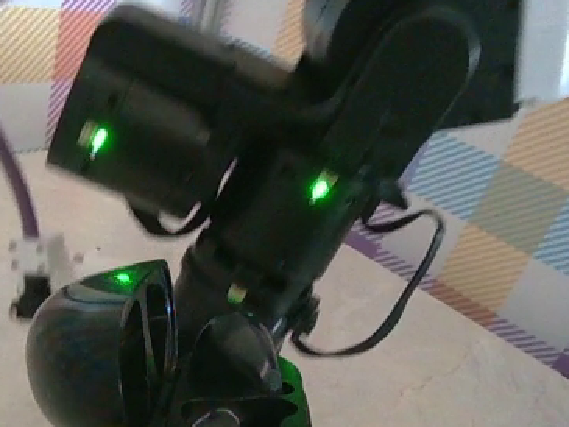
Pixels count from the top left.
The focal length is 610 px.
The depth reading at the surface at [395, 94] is 20.7cm.
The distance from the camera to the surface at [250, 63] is 23.6cm.
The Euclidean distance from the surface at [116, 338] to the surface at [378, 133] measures 15.9cm.
